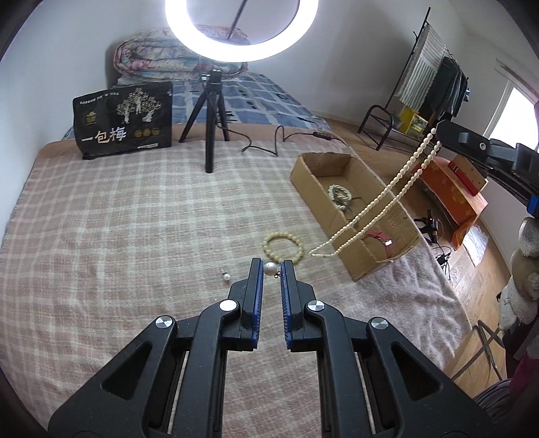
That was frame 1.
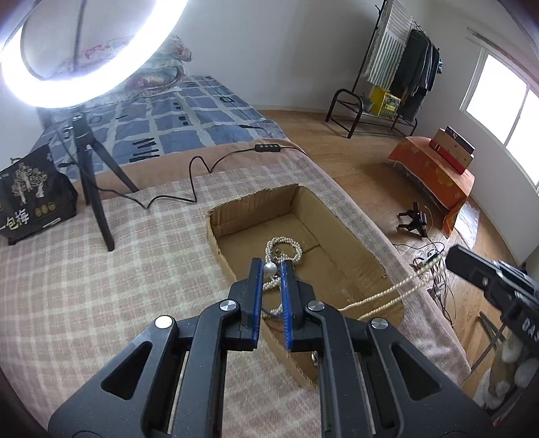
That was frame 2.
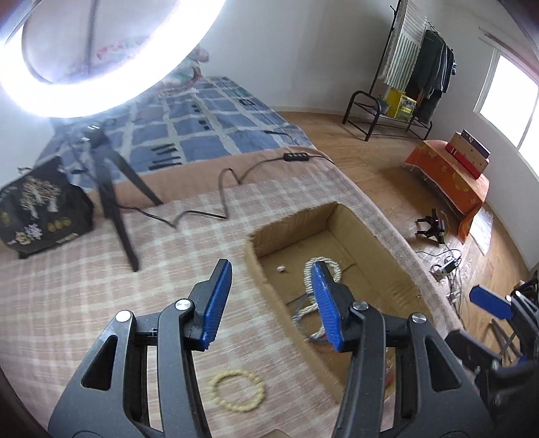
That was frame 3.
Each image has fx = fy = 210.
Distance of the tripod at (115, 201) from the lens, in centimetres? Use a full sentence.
The depth of the tripod at (115, 201) is 20.7 centimeters.
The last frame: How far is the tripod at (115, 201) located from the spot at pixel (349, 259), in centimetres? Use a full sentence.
The real-world distance between the tripod at (115, 201) and the spot at pixel (349, 259) is approximately 34.9 centimeters.
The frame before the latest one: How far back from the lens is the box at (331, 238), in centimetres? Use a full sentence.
The box at (331, 238) is at a depth of 31.1 centimeters.
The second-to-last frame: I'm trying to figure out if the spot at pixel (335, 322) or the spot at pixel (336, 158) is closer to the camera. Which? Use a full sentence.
The nearer to the camera, of the spot at pixel (335, 322) and the spot at pixel (336, 158), is the spot at pixel (335, 322).
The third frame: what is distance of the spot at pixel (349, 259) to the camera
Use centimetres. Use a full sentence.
Judging by eye, the spot at pixel (349, 259) is 31.1 centimeters from the camera.
